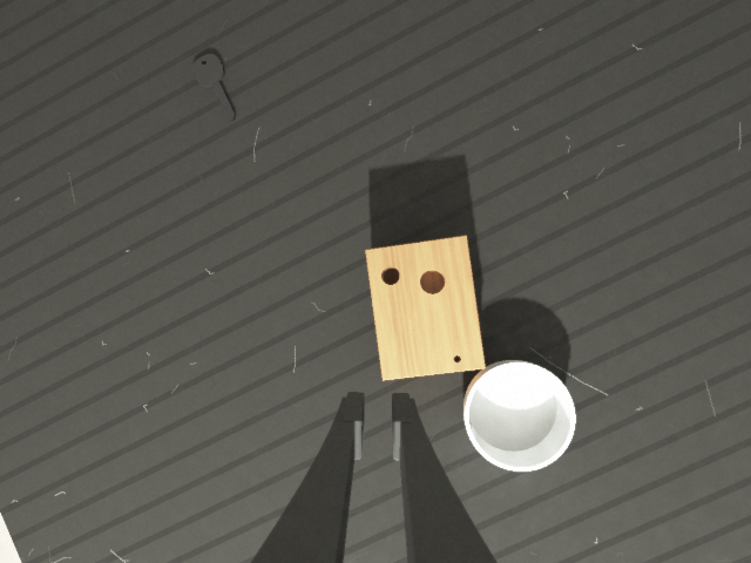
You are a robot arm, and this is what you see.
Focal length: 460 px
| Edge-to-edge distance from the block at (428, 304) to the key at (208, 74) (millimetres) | 148 millimeters |
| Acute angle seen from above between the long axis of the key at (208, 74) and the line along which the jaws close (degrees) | 63° |
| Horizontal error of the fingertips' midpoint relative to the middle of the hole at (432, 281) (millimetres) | 54 millimeters |
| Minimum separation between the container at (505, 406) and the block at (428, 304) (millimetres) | 5 millimeters |
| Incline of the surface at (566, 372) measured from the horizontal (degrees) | 0° |
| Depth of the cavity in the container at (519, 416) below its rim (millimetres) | 25 millimeters |
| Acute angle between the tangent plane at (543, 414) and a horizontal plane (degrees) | 0° |
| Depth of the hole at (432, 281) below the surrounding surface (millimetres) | 10 millimeters |
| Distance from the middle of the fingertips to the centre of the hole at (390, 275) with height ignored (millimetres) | 53 millimeters |
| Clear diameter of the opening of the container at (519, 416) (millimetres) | 65 millimeters |
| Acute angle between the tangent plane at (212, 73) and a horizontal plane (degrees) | 1° |
